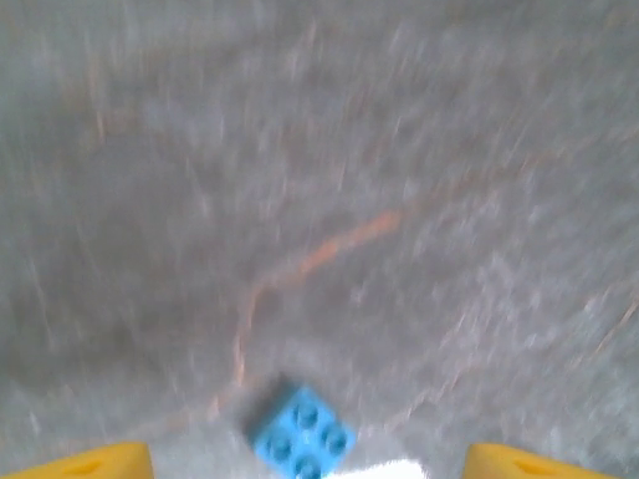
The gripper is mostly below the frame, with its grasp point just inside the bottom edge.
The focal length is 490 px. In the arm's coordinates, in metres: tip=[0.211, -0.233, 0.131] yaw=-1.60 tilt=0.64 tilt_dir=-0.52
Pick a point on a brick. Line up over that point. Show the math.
Brick: pixel (303, 437)
Spot straight below the gripper: (217, 397)
Gap right in the image ≈ 0.031 m
Gap up in the image ≈ -0.016 m
Image right, in the arm's axes = (cos(yaw), sin(yaw)) = (cos(-1.60), sin(-1.60)) = (-0.029, -1.000)
Image up, in the arm's axes = (-sin(yaw), cos(yaw)) = (1.000, -0.029)
Move = gap right * image right + gap up * image up = 0.031 * (-0.029, -1.000) + (-0.016) * (1.000, -0.029) = (-0.017, -0.031) m
New position = tip + move = (0.211, -0.233) + (-0.017, -0.031) = (0.194, -0.264) m
Distance to move = sqrt((-0.017)^2 + (-0.031)^2) = 0.035 m
Lined up to begin with (within 0.02 m)? 0.035 >= 0.02, so no
